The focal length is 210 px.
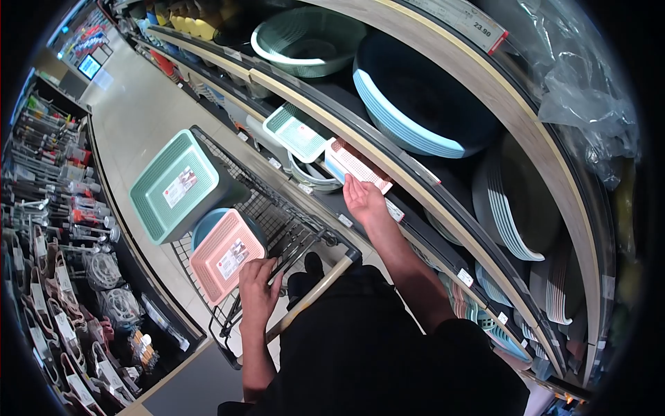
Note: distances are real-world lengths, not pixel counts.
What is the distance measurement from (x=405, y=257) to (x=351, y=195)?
0.649ft

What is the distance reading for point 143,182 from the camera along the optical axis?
0.514 metres

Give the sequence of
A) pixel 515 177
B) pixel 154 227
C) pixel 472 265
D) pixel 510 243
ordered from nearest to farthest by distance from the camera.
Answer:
1. pixel 510 243
2. pixel 515 177
3. pixel 154 227
4. pixel 472 265

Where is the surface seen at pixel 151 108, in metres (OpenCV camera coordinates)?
(-1.922, -1.135, 1.587)

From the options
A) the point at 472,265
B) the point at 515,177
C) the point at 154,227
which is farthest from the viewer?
the point at 472,265

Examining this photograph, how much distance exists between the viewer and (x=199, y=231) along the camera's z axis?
641mm

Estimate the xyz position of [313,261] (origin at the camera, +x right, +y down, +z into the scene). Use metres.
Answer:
(-0.069, 0.338, 1.396)

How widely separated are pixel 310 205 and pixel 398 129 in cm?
112.2

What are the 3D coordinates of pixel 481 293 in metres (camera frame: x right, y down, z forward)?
(0.665, 0.348, 0.662)

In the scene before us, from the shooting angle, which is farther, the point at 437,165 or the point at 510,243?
the point at 437,165

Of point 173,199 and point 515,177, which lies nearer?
point 515,177

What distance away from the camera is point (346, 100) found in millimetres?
423

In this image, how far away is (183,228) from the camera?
601mm

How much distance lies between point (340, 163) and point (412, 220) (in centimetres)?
33.7

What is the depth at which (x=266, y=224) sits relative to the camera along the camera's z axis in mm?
1008

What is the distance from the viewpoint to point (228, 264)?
2.126ft

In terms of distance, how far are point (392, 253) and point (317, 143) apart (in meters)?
0.490

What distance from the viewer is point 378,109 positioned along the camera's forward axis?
0.300m

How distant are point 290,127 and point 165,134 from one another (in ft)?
5.364

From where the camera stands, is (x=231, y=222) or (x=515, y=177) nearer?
(x=515, y=177)

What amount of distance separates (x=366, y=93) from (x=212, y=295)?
69.6 cm

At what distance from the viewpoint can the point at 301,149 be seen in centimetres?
76.0

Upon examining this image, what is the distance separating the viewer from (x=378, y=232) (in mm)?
414
